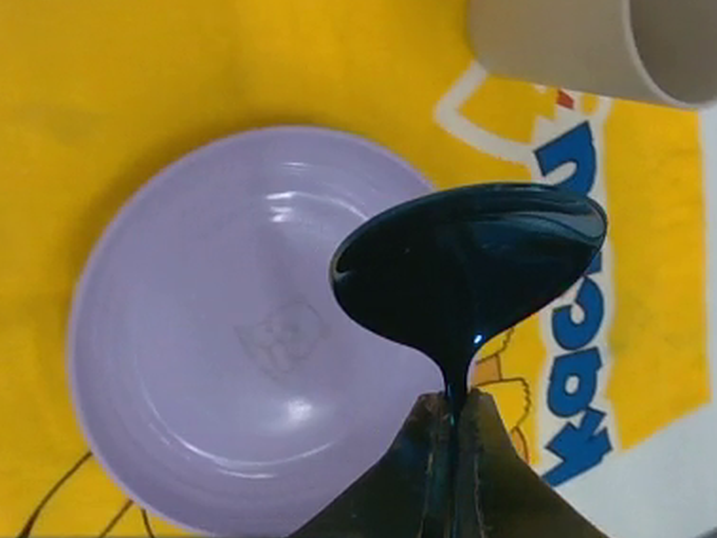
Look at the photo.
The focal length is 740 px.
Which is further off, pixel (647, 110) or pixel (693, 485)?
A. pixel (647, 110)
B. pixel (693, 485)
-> B
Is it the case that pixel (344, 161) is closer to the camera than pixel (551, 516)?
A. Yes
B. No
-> B
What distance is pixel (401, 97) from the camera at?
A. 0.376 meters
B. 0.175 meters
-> A
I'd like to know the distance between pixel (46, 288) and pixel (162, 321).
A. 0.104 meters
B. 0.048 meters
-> B
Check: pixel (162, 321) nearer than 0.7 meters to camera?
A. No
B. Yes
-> B
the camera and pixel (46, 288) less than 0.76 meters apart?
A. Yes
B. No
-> A
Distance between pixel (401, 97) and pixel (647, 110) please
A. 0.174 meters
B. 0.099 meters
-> A
